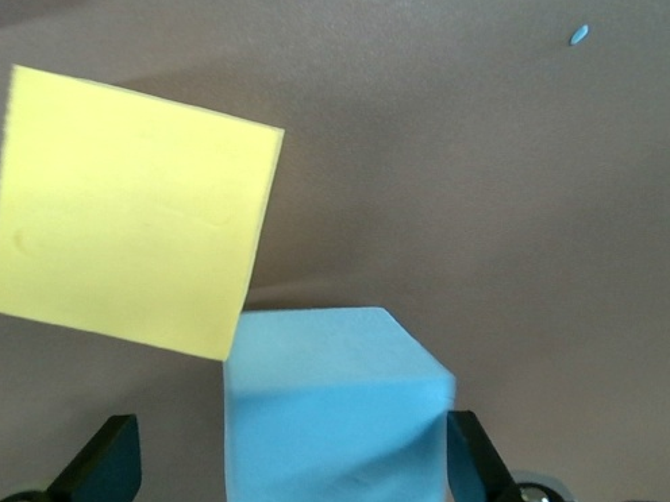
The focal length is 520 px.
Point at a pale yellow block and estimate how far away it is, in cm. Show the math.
Location: (133, 194)
Edges: (97, 332), (149, 96)
Size in pixels = sqrt((149 - 97)**2 + (332 - 96)**2) = 242 px
Physical size ~ 5.9 cm
Distance = focal length * physical size / size in pixels = 520 * 5.9 / 242 = 12.7 cm
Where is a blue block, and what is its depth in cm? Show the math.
Location: (338, 401)
Edges: (226, 430), (445, 430)
Size in pixels = 445 - 226 = 219 px
Physical size ~ 5.9 cm
Distance = focal length * physical size / size in pixels = 520 * 5.9 / 219 = 14.0 cm
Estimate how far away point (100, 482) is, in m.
0.12
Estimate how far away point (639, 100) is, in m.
0.18
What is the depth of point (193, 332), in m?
0.13
